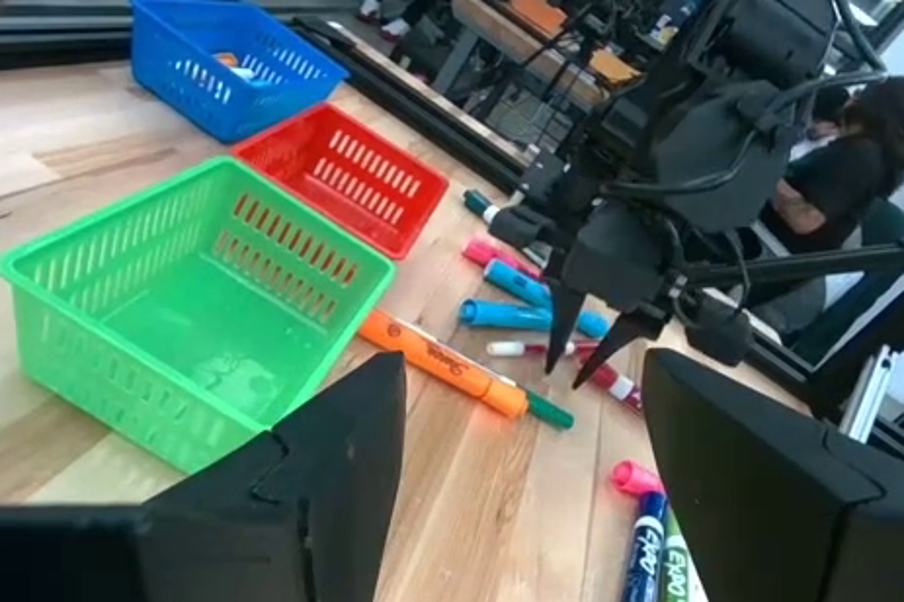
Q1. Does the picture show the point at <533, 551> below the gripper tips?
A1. Yes

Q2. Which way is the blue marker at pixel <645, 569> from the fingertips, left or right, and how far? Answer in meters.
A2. 0.080 m right

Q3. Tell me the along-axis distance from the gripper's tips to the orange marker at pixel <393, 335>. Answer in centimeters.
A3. About 24.5 cm

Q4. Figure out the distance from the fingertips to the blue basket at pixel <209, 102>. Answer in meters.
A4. About 0.415 m

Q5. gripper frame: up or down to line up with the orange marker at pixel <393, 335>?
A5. Down

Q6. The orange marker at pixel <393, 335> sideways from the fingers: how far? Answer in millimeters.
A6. 58 mm left

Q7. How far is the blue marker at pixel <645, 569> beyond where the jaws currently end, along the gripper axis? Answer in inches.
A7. About 6.4 in

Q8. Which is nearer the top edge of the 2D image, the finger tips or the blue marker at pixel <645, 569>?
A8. The finger tips

